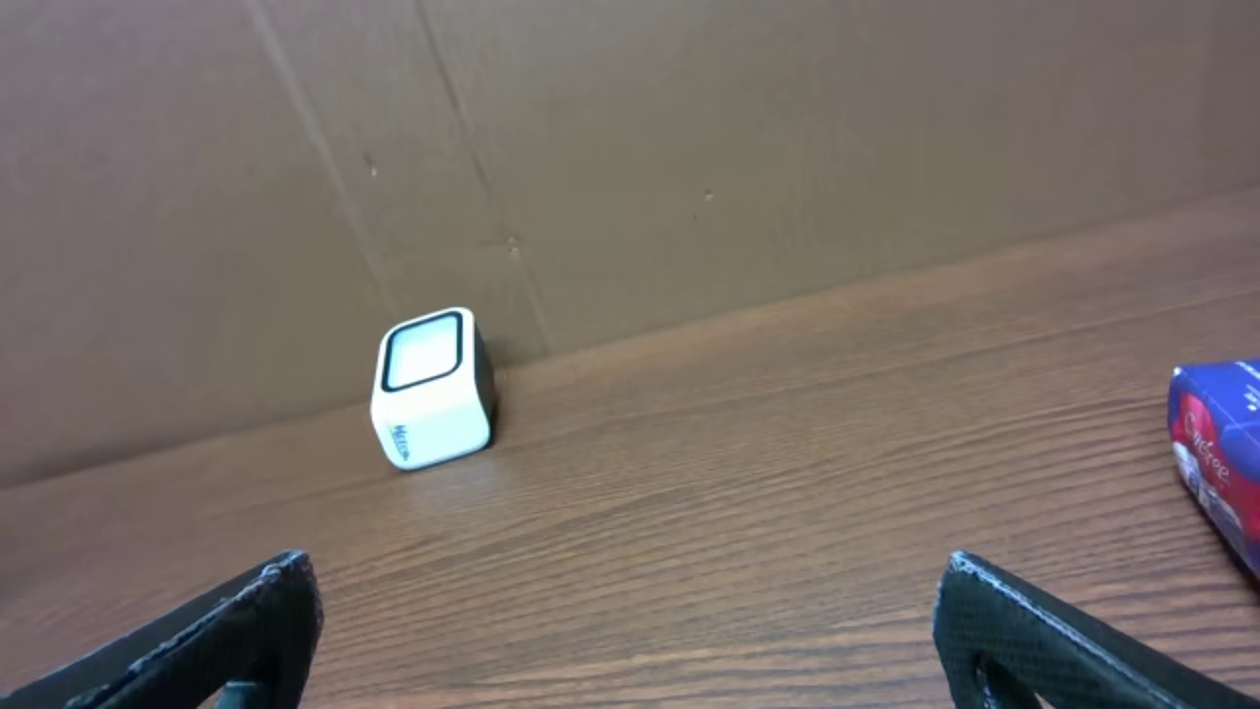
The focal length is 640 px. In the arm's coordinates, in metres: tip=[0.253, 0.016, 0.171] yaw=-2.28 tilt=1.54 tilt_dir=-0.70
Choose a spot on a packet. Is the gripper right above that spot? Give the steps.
Packet: pixel (1223, 451)
Going straight down, the gripper lands: below the picture
Error right in the picture ≈ 0.200 m
Error up in the picture ≈ 0.132 m
Picture right, in the arm's axes = (cos(yaw), sin(yaw)) = (cos(-2.28), sin(-2.28)) = (-0.651, -0.759)
Picture up, in the arm's axes = (-sin(yaw), cos(yaw)) = (0.759, -0.651)
Move = error right × picture right + error up × picture up = 0.200 × (-0.651, -0.759) + 0.132 × (0.759, -0.651) = (-0.030, -0.238) m
New position = tip + move = (0.253, 0.016) + (-0.030, -0.238) = (0.223, -0.222) m
Distance to move = √((-0.030)² + (-0.238)²) = 0.240 m
Lined up (within 0.02 m)? 0.240 ≥ 0.02, so no
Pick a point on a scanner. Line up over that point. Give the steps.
Scanner: pixel (432, 386)
Going straight down, the gripper lands: below the picture
Error right in the picture ≈ -0.202 m
Error up in the picture ≈ 0.377 m
Picture right, in the arm's axes = (cos(yaw), sin(yaw)) = (cos(-2.28), sin(-2.28)) = (-0.651, -0.759)
Picture up, in the arm's axes = (-sin(yaw), cos(yaw)) = (0.759, -0.651)
Move = error right × picture right + error up × picture up = -0.202 × (-0.651, -0.759) + 0.377 × (0.759, -0.651) = (0.418, -0.092) m
New position = tip + move = (0.253, 0.016) + (0.418, -0.092) = (0.671, -0.076) m
Distance to move = √(0.418² + (-0.092)²) = 0.428 m
Lined up before moving (within 0.02 m)? 0.428 ≥ 0.02, so no
